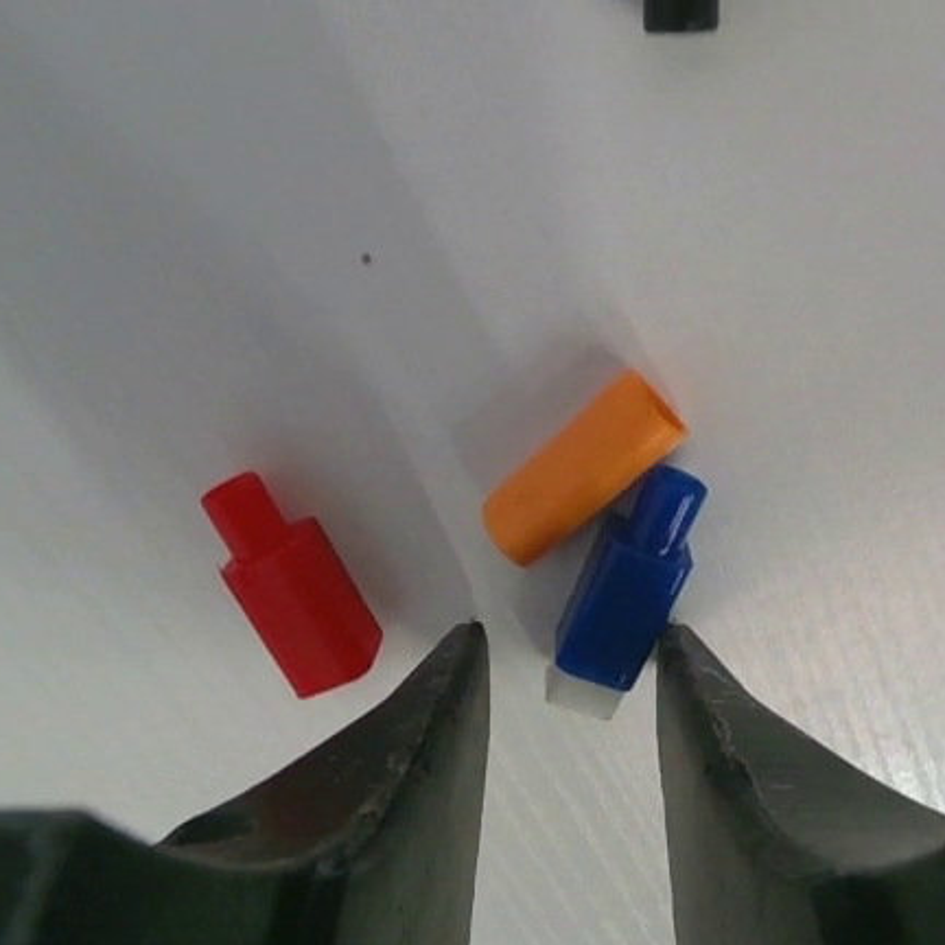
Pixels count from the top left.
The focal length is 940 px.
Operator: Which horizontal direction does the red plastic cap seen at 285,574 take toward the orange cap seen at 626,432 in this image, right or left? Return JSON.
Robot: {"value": "right"}
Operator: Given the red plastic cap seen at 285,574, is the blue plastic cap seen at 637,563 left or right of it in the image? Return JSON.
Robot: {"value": "right"}
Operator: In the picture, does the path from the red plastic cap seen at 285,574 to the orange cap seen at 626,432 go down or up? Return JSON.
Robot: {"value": "up"}
